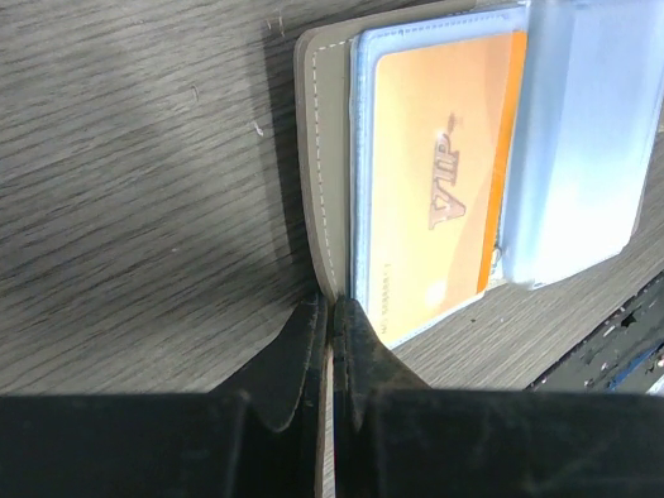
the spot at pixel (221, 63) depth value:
113 mm.
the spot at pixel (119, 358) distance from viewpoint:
126 mm.
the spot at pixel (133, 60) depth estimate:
102 mm.
